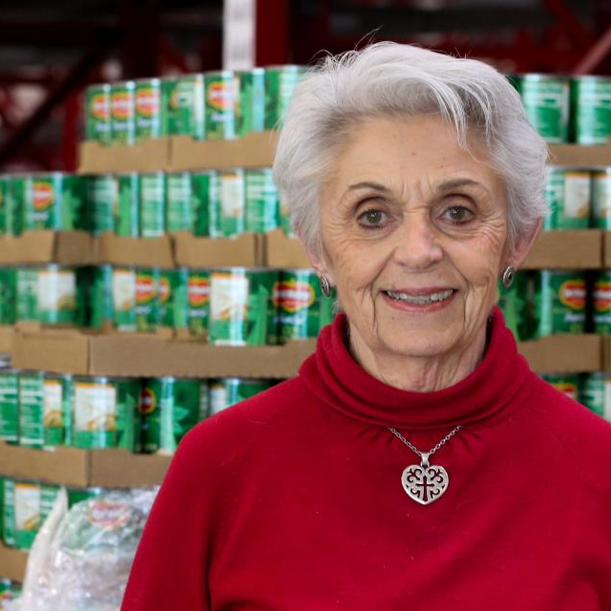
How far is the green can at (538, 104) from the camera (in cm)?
298.6
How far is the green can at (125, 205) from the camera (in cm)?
320.9
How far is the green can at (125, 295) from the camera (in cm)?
311.3
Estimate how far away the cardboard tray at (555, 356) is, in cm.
291.4
